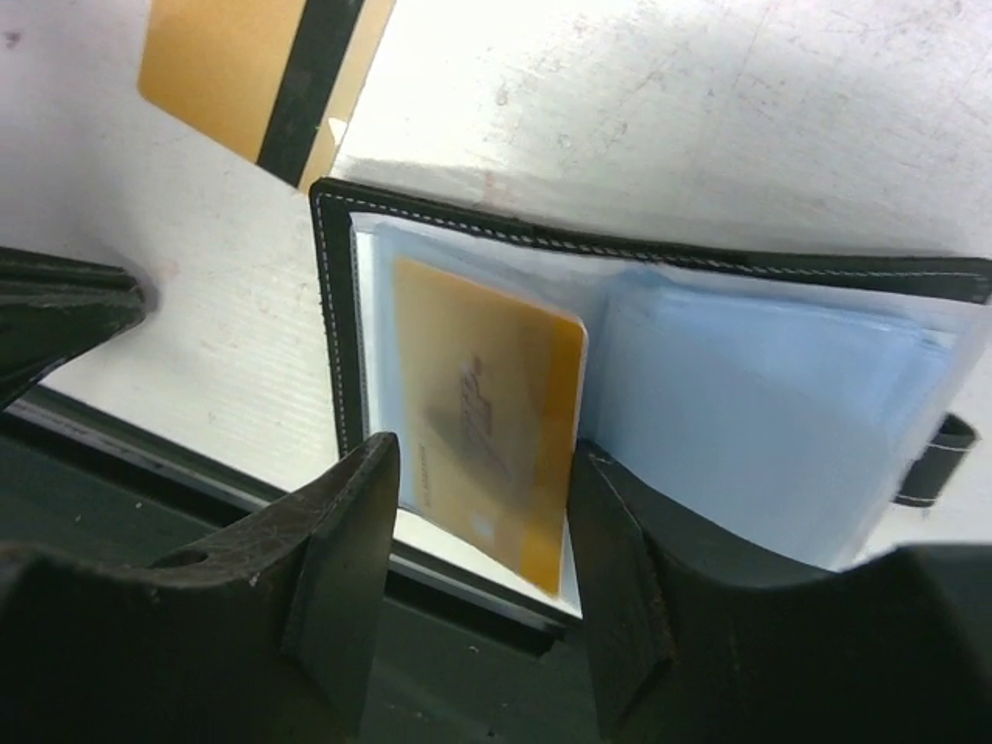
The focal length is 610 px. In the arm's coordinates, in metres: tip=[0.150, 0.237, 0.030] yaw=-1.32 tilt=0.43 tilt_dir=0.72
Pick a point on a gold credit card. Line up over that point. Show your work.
Gold credit card: pixel (490, 360)
Where the gripper would land: (483, 438)
Error right in the picture ~ 0.002 m
Error up in the picture ~ 0.022 m
Picture right, in the arm's axes = (cos(yaw), sin(yaw)) = (cos(-1.32), sin(-1.32)) = (0.248, -0.969)
Picture up, in the arm's axes = (-sin(yaw), cos(yaw)) = (0.969, 0.248)
Move = error right * picture right + error up * picture up = 0.002 * (0.248, -0.969) + 0.022 * (0.969, 0.248) = (0.022, 0.004) m
New position = tip + move = (0.150, 0.237) + (0.022, 0.004) = (0.172, 0.241) m
Distance to move = sqrt(0.022**2 + 0.004**2) = 0.022 m
Lined up already (within 0.02 m)? 0.022 >= 0.02, so no
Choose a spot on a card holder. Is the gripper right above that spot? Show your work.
Card holder: pixel (831, 427)
Where the gripper would land: (483, 438)
Error right in the picture ~ 0.083 m
Error up in the picture ~ 0.006 m
Picture right, in the arm's axes = (cos(yaw), sin(yaw)) = (cos(-1.32), sin(-1.32)) = (0.248, -0.969)
Picture up, in the arm's axes = (-sin(yaw), cos(yaw)) = (0.969, 0.248)
Move = error right * picture right + error up * picture up = 0.083 * (0.248, -0.969) + 0.006 * (0.969, 0.248) = (0.026, -0.079) m
New position = tip + move = (0.150, 0.237) + (0.026, -0.079) = (0.176, 0.158) m
Distance to move = sqrt(0.026**2 + (-0.079)**2) = 0.083 m
Lined up (within 0.02 m)? 0.083 >= 0.02, so no
